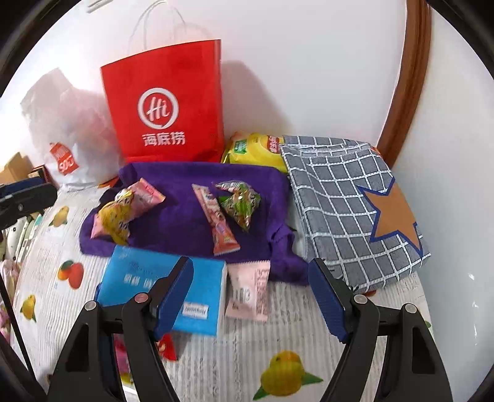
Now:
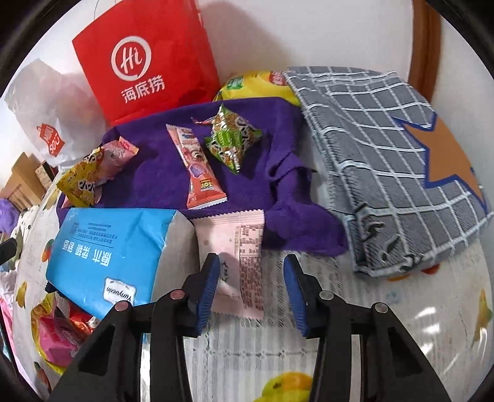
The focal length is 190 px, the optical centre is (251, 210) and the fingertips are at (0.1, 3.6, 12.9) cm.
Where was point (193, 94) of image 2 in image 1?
[208, 153]
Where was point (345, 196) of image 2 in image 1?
[314, 253]
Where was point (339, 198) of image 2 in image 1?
[310, 254]
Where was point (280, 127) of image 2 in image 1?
[276, 199]
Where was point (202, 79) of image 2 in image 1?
[216, 142]
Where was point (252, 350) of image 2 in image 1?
[262, 339]
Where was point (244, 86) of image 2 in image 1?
[247, 151]
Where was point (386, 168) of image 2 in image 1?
[343, 231]
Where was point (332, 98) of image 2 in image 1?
[314, 171]
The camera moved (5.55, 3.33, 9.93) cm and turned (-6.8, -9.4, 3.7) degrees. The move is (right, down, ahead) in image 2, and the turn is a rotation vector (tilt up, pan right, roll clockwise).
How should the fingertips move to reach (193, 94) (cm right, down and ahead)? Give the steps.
In image 1: (208, 153)
Lens distortion: too large to triangulate
Depth by eye ≈ 24.9 cm
Right of the camera ≈ -9.1 cm
Down from the camera ≈ -18.2 cm
From the fingertips = (right, down, depth) - fingertips = (-9.1, -18.2, 24.9) - (0.1, 3.6, 12.9) = (-9.2, -21.8, 12.0) cm
Between the fingers? no
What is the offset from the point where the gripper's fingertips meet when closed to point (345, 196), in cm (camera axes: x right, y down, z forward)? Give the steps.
In image 1: (314, 253)
Lens distortion: too large to triangulate
Depth by eye ≈ 14.3 cm
Right of the camera ≈ 7.8 cm
Down from the camera ≈ -1.2 cm
From the fingertips = (right, down, depth) - fingertips = (7.8, -1.2, 14.3) - (0.1, 3.6, 12.9) = (7.7, -4.8, 1.4) cm
Between the fingers? no
